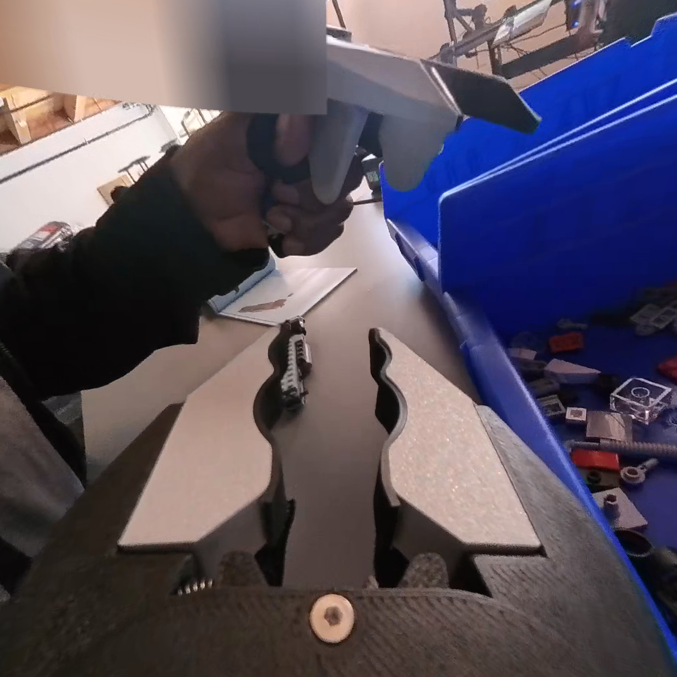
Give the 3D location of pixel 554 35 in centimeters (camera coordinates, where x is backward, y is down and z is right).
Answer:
(-255.2, -191.3, 138.3)

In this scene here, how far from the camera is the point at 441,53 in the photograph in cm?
291.9

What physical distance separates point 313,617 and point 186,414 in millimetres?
56

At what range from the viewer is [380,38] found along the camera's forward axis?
4.16 m

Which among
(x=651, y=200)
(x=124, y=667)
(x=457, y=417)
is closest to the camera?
(x=124, y=667)

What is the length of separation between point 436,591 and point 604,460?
0.14 metres

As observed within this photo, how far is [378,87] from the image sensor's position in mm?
134

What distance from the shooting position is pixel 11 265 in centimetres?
33.3

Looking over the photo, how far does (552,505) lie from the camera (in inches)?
2.73

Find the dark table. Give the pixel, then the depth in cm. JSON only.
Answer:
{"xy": [336, 448], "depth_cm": 23.8}

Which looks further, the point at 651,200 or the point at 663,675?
the point at 651,200

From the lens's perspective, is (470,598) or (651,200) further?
(651,200)

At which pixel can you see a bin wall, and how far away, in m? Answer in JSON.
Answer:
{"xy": [509, 381], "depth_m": 0.155}

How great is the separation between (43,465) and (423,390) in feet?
0.93

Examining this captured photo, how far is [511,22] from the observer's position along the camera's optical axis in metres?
2.46

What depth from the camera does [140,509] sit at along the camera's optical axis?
6.5cm

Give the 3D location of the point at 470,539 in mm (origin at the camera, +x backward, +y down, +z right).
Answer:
(-62, 36, 23)

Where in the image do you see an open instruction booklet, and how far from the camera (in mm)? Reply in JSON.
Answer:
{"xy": [298, 290], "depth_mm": 502}

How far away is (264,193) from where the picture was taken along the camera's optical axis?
0.23 metres

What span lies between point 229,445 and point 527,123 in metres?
0.18
